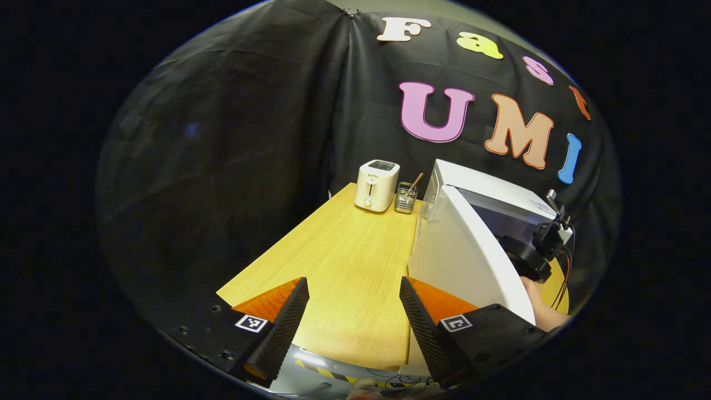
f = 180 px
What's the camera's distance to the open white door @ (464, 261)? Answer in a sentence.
Relative to the camera, the open white door @ (464, 261) sits at a depth of 17.5 centimeters.
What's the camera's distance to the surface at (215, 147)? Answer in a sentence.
Relative to the camera, the surface at (215, 147) sits at a depth of 32.7 centimeters.
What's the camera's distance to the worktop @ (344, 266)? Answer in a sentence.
Relative to the camera, the worktop @ (344, 266) sits at a depth of 39.3 centimeters.
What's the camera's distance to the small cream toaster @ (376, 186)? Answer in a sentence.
Relative to the camera, the small cream toaster @ (376, 186) sits at a depth of 59.3 centimeters.
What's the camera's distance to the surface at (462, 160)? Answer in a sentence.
Relative to the camera, the surface at (462, 160) sits at a depth of 64.9 centimeters.
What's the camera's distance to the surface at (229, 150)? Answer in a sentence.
Relative to the camera, the surface at (229, 150) sits at a depth of 37.2 centimeters.
